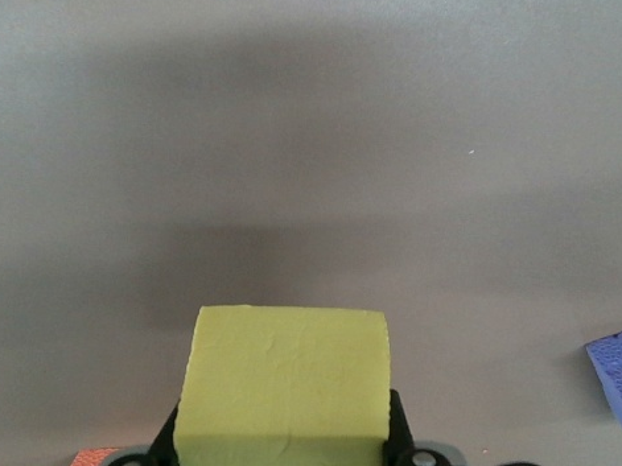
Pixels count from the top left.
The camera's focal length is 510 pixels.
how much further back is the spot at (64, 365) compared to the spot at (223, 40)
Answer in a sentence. In this image, the spot at (64, 365) is behind the spot at (223, 40) by roughly 91 millimeters.
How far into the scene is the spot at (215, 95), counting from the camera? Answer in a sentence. Along the camera's viewing axis, the spot at (215, 95) is 275 millimeters out.
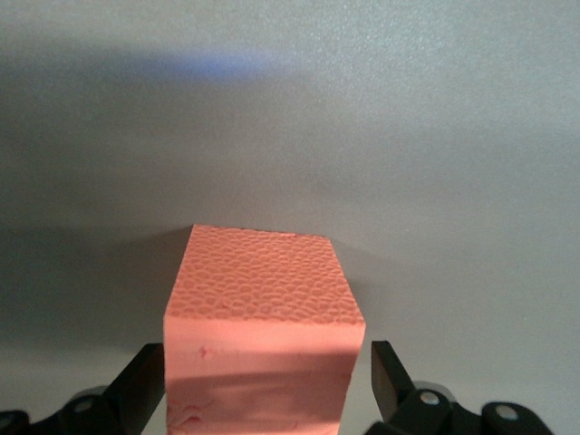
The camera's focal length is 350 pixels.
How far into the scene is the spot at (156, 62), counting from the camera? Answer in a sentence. Along the camera's viewing axis, the spot at (156, 62) is 122 millimeters out.
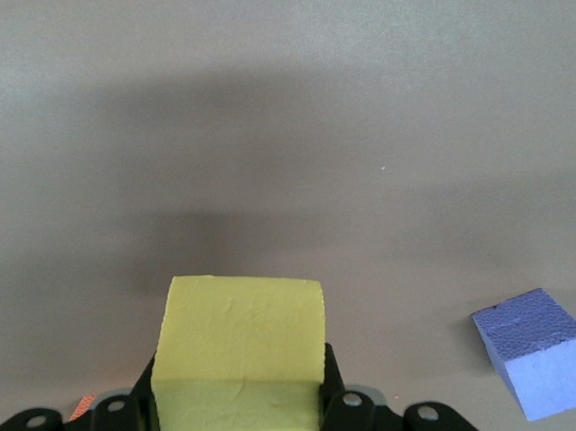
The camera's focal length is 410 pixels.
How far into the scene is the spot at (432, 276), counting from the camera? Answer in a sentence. Along the camera's viewing axis, the spot at (432, 276) is 332 millimeters out.
